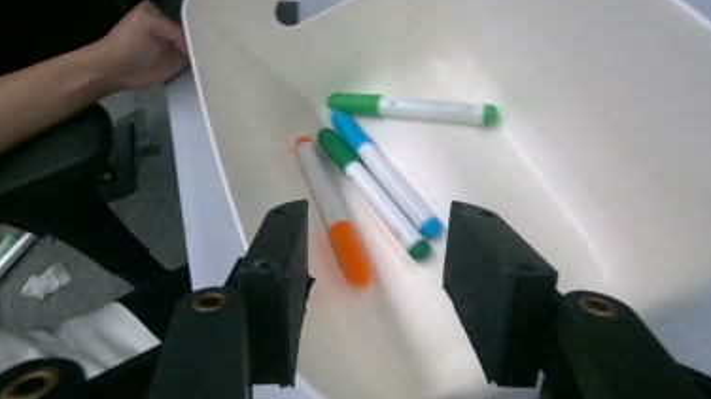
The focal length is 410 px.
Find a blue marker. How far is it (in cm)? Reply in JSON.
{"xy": [398, 188], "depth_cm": 28.6}
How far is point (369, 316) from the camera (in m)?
0.263
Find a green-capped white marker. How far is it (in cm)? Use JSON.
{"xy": [356, 103], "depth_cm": 33.2}
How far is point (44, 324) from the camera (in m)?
1.166
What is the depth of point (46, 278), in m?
1.239
